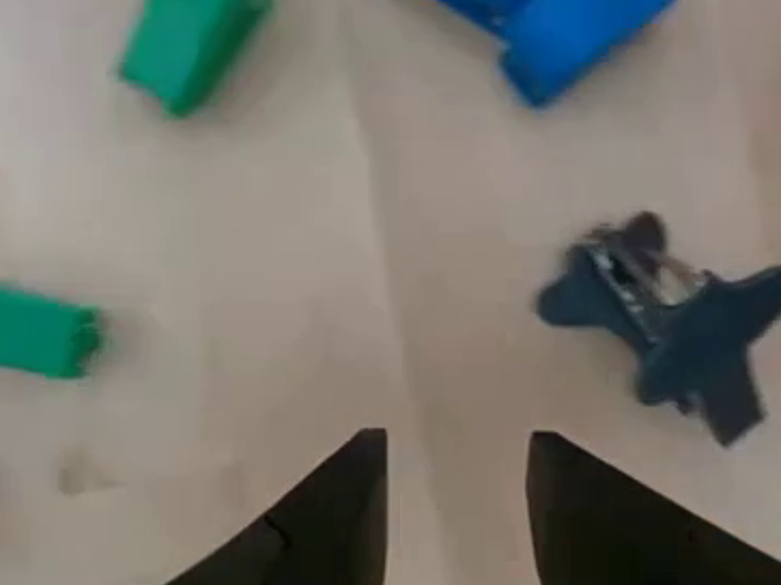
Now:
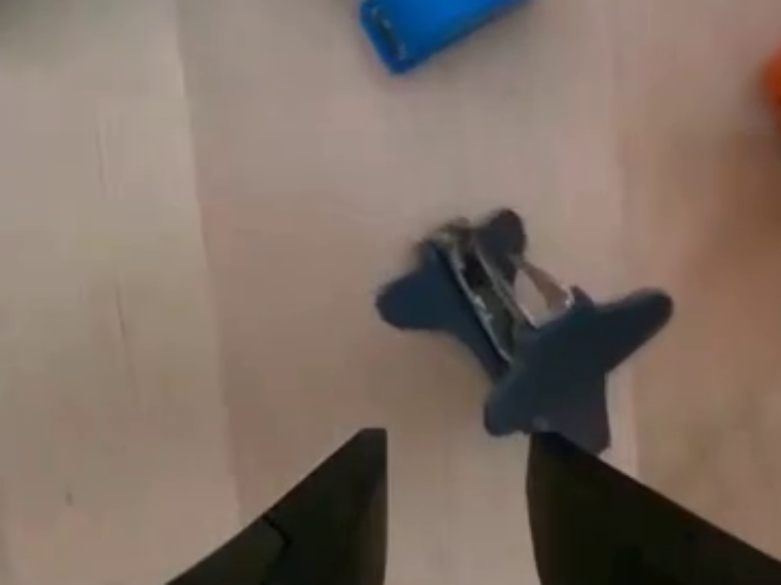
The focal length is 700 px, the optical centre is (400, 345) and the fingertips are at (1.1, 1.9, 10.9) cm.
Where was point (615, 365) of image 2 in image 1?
[755, 338]
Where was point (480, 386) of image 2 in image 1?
[632, 369]
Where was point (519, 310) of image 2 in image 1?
[661, 298]
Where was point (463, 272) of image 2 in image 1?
[611, 270]
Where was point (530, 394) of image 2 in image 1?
[675, 366]
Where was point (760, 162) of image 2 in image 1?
out of view
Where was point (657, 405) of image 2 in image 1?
out of view
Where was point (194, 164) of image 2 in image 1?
[375, 206]
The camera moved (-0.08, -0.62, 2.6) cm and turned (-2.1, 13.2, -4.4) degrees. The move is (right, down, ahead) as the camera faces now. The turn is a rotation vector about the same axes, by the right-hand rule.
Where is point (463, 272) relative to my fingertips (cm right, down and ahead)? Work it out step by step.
Match in image 1: (611, 270)
Lens distortion: small
With the camera's turn undone = (611, 270) rotated by (2.1, -13.2, 4.4) degrees = (450, 257)
Disparity in y = 257 − 272 = -15 px
Pixels from centre = 257 − 345 = -88 px
Depth = (focal length × move down − pixels from centre × move ahead) / disparity = (700 × (-0.62) − (-88) × 2.6) / (-15) = (-434 − (-228.8)) / (-15) = -205.2 / (-15) = 13.7 cm
Right of the camera = (x − centre x) × depth / focal length = (463 − 400) × 13.7 / 700 = 1.2 cm
Down from the camera = (y − centre y) × depth / focal length = (272 − 345) × 13.7 / 700 = -1.4 cm
From the fingertips = (right, down, depth) − fingertips = (1.2, -1.4, 13.7) − (1.1, 1.9, 10.9) = (0.1, -3.3, 2.8) cm
Between the fingers? no
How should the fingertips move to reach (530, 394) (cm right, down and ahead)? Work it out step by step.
Match in image 1: (675, 366)
Lens distortion: small
With the camera's turn undone = (675, 366) rotated by (2.1, -13.2, 4.4) degrees = (500, 354)
Disparity in y = 354 − 394 = -40 px
Pixels from centre = 354 − 345 = 9 px
Depth = (focal length × move down − pixels from centre × move ahead) / disparity = (700 × (-0.62) − 9 × 2.6) / (-40) = (-434 − 23.4) / (-40) = -457.4 / (-40) = 11.4 cm
Right of the camera = (x − centre x) × depth / focal length = (530 − 400) × 11.4 / 700 = 2.1 cm
Down from the camera = (y − centre y) × depth / focal length = (394 − 345) × 11.4 / 700 = 0.8 cm
From the fingertips = (right, down, depth) − fingertips = (2.1, 0.8, 11.4) − (1.1, 1.9, 10.9) = (1.0, -1.1, 0.5) cm
Between the fingers? maybe
